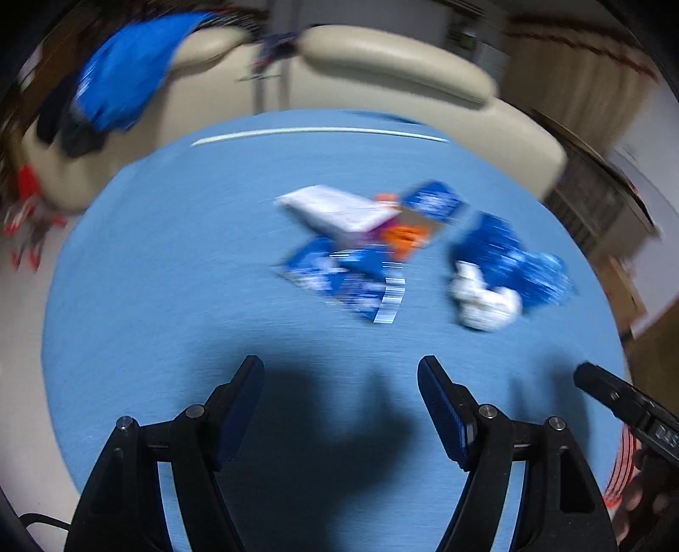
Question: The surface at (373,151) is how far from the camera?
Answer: approx. 390 millimeters

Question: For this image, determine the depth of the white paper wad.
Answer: approx. 182 millimeters

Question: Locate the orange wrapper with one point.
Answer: (402,237)

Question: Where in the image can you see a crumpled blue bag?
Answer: (505,255)

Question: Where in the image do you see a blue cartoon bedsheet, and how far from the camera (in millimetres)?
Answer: no blue cartoon bedsheet in this image

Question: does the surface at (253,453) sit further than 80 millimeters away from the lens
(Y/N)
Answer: Y

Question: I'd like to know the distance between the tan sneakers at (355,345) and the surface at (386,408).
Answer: not visible

